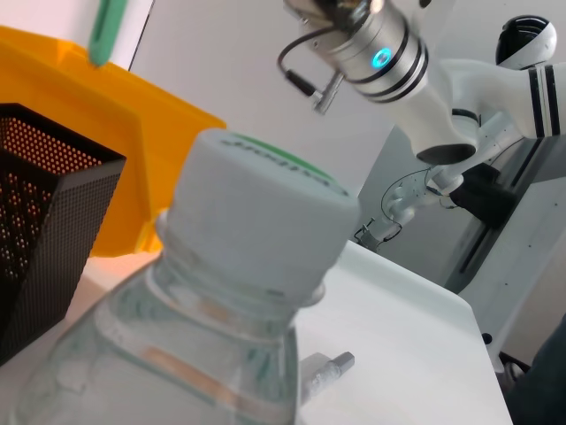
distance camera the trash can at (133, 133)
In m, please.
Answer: 0.363m
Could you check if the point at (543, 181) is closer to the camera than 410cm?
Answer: yes
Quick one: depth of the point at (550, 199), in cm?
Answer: 183.9cm
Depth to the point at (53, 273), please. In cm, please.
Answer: 28.0cm
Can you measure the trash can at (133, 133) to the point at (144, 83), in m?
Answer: 0.152m
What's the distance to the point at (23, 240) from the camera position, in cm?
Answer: 24.5cm
